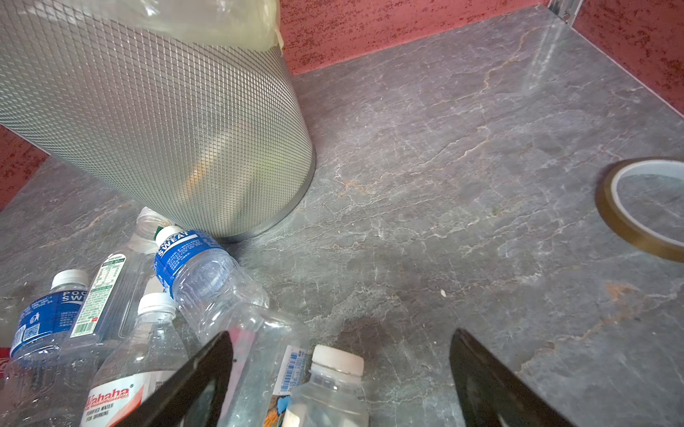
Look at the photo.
If I crop the image to keep only what lies right of the gripper, will the Wahaha bottle @ (150, 354) still be in the crop?
No.

Scanning upward from the bottom edge of the image, which of the white cap @ (70, 276) or the white-capped bottle @ (326, 404) do you hit last?
The white cap.

After a 90-degree counterclockwise rotation of the image, is the white cap @ (70, 276) positioned below or above the white-capped bottle @ (326, 404)?
Below.

Which is safer from a crop that removes the bottom part of the photo, the white cap @ (70, 276) or the white-capped bottle @ (326, 404)?
The white cap.

A time-of-flight sensor at the camera times light round trips. Which gives the longer round trip: the white-capped bottle @ (326, 404) or the white cap @ (70, 276)?
The white cap.

Does moving the white cap @ (70, 276) a short way to the right in the image take it farther from the white-capped bottle @ (326, 404)?
No.

